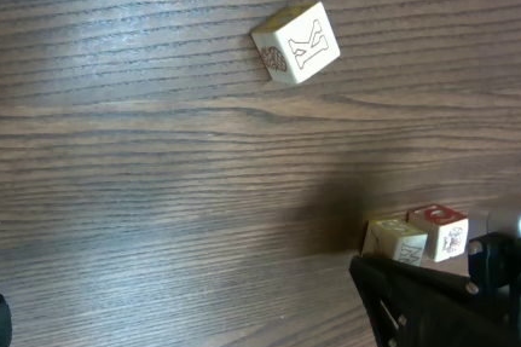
Q1. If this photo were mirrored horizontally, would the small cube at (295, 39) appear to the left or right of the pale block at (394, 242)?
A1. right

Q2. Quick one: tapping the small cube at (295, 39) to move it farther from the pale block at (394, 242). left or right side, as seen in the image?
A2. right

